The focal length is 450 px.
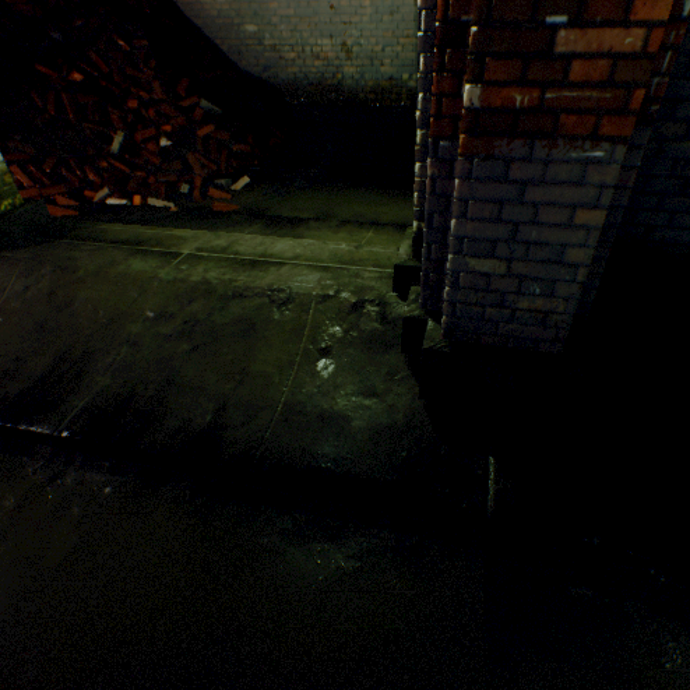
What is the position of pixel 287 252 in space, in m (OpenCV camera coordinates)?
(-0.47, -0.77, 3.69)

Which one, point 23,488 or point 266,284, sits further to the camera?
point 266,284

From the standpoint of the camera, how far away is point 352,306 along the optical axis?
3084 mm

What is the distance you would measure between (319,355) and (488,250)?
4.33 feet

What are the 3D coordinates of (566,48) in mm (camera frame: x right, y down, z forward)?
(814, -1088, 1567)

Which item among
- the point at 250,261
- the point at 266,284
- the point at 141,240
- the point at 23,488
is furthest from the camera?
the point at 141,240

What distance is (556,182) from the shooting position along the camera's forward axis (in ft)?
6.08

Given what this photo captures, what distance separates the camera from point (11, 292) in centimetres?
366

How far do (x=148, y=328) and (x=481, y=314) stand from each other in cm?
233

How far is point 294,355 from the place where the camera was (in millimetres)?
3004

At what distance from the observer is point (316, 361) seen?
9.71ft

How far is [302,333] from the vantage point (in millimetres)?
3081

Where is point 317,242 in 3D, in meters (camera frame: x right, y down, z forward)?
(-0.22, -0.88, 3.81)

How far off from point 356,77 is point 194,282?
17.3ft

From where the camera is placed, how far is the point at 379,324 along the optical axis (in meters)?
3.00

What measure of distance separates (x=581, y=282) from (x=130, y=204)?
5.72 metres

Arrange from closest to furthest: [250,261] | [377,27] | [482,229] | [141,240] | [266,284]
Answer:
[482,229]
[266,284]
[250,261]
[141,240]
[377,27]

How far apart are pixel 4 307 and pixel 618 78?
4222 millimetres

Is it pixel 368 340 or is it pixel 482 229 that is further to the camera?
pixel 368 340

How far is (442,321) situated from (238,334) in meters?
1.46

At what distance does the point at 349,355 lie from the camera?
294cm

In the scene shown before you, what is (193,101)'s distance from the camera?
664 centimetres

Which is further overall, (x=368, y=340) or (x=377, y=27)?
(x=377, y=27)
